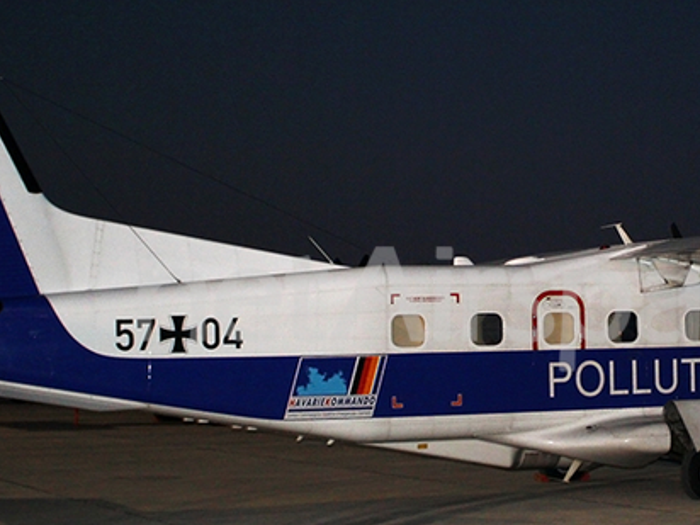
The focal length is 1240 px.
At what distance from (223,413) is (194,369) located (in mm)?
549

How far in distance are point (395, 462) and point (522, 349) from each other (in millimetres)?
5448

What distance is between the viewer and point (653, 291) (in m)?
14.3

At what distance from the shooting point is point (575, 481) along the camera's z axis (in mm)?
15486

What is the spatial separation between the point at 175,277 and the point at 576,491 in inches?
213

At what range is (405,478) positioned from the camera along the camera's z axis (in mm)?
16610

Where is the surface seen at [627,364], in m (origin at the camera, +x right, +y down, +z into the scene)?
(3.20, 1.18, 14.01)

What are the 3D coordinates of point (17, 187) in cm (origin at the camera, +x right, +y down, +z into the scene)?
(-320, -72, 1248)

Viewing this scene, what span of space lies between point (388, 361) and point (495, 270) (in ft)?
5.76

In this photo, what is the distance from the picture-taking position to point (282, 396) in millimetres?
12960

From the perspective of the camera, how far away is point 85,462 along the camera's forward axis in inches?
763

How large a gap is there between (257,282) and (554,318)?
3431 millimetres

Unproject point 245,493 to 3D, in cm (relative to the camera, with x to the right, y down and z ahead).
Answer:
(-127, 283, 1524)

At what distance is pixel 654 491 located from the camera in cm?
1427

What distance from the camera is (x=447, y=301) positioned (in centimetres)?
1366

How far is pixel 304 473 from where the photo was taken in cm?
1747

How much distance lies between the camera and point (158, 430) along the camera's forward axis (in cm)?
2668

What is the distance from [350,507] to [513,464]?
196 centimetres
